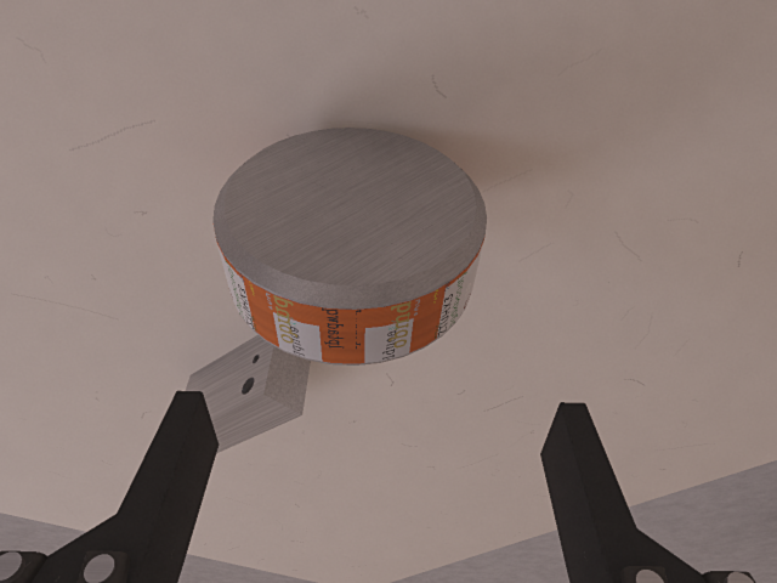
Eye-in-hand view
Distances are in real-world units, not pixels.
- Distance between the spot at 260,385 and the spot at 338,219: 13.0 centimeters
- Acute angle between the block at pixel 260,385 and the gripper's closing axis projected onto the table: 42 degrees
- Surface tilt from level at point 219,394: 90 degrees
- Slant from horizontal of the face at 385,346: 19 degrees
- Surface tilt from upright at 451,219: 0 degrees
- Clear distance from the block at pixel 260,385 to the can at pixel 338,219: 8.4 centimeters
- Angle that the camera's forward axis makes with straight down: 48 degrees
